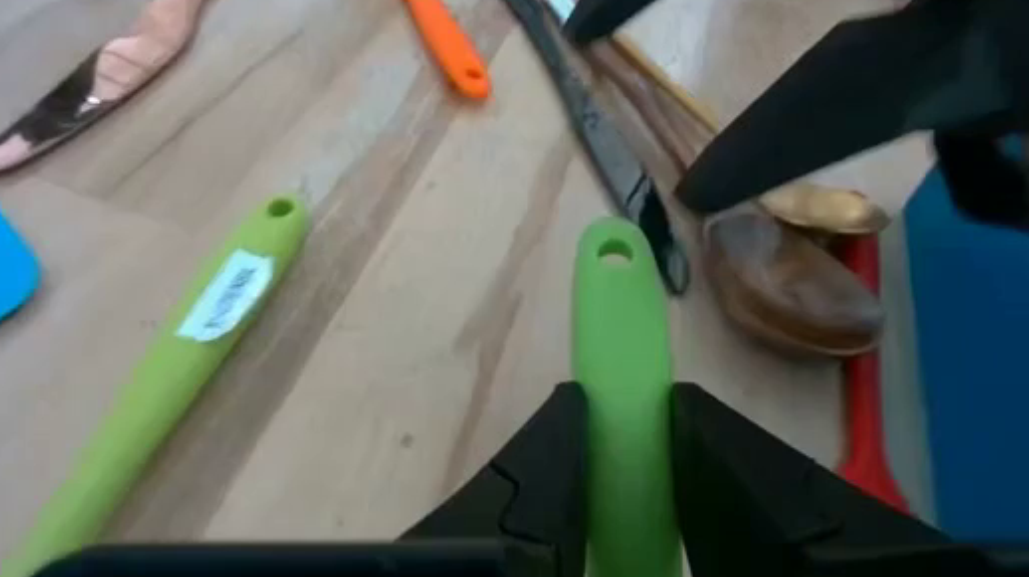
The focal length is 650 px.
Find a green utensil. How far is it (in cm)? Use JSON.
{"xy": [233, 283], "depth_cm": 16.0}
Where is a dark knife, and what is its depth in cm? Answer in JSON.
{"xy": [627, 184], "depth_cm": 25.1}
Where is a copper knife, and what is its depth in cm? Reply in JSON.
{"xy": [132, 58], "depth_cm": 21.3}
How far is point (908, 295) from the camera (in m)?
0.260
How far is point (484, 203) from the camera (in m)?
0.222
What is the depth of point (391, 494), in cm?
15.3
